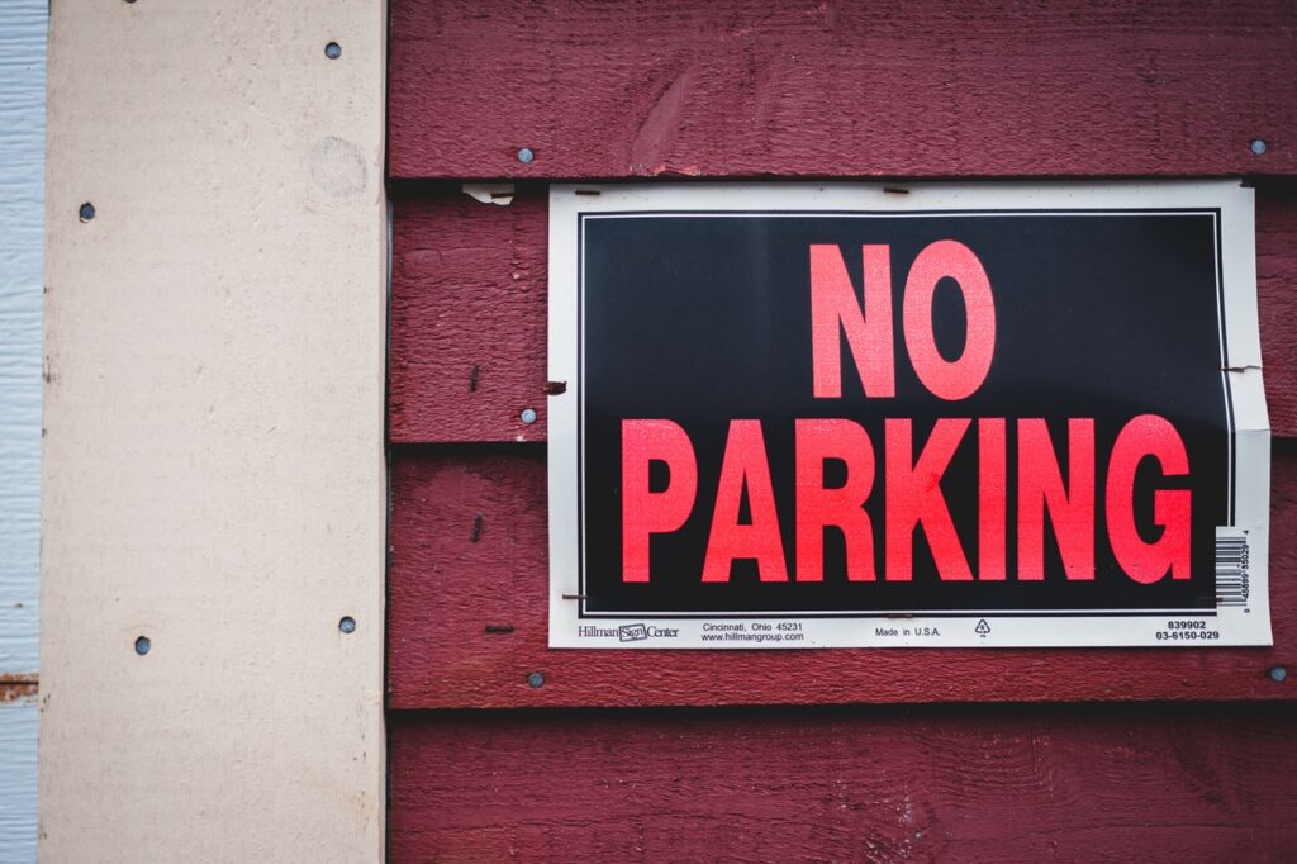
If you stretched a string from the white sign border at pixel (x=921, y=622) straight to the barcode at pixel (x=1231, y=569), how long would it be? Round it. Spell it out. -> Fourteen centimetres.
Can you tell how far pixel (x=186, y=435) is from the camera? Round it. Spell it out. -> Forty-two centimetres.
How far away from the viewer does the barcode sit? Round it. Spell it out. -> Forty-four centimetres.
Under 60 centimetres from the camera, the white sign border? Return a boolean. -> True
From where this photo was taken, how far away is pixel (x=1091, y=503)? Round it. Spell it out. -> Forty-three centimetres.
